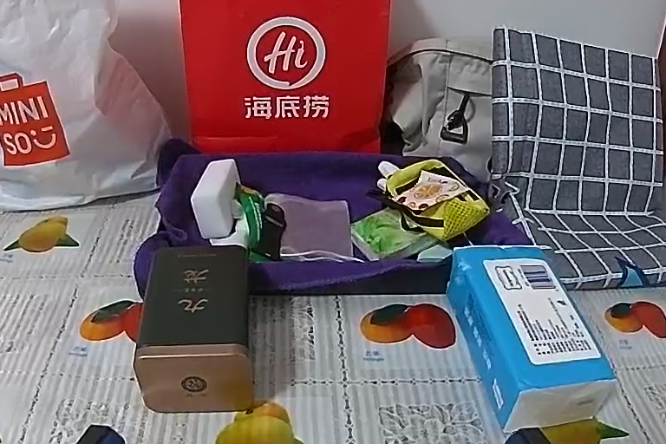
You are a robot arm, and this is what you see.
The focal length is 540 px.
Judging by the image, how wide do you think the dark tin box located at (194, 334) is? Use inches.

About 3.0 inches

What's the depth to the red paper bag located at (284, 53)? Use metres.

About 0.539 metres

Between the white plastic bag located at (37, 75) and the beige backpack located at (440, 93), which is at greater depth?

The beige backpack

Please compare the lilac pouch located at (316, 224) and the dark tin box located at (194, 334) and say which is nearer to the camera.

The dark tin box

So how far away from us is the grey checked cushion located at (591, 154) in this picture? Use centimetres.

About 57.2 centimetres

